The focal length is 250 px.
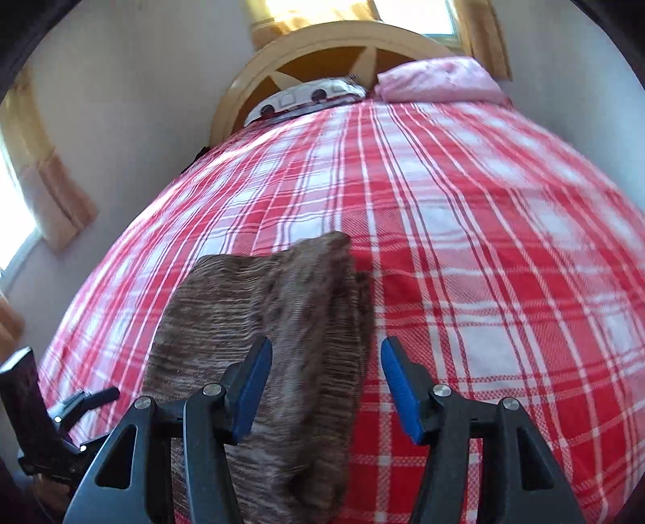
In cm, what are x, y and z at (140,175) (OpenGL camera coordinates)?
(-138.3, 76.0, -135.8)

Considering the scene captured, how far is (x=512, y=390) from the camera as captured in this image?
0.12 m

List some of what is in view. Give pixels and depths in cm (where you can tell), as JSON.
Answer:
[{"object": "round wooden headboard", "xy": [323, 52]}, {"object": "patterned pillow", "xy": [311, 96], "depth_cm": 96.5}, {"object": "pink pillow", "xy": [435, 78], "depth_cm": 70.9}]

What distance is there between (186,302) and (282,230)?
0.515ft

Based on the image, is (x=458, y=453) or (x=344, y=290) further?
(x=344, y=290)

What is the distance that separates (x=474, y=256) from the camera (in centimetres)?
20.6

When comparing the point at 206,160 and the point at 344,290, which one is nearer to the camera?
the point at 344,290

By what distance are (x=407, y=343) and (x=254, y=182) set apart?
466 mm

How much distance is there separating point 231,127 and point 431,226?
5.595ft

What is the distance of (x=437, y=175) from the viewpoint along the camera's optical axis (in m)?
0.32

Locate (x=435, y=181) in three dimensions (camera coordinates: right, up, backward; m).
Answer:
(0.159, 0.138, -0.312)

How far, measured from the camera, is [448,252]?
0.714ft

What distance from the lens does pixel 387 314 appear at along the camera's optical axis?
0.19m

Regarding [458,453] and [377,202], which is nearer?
[458,453]

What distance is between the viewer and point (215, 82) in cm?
116.6

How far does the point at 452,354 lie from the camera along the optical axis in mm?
151

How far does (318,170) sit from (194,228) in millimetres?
260

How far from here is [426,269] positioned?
21.1 centimetres
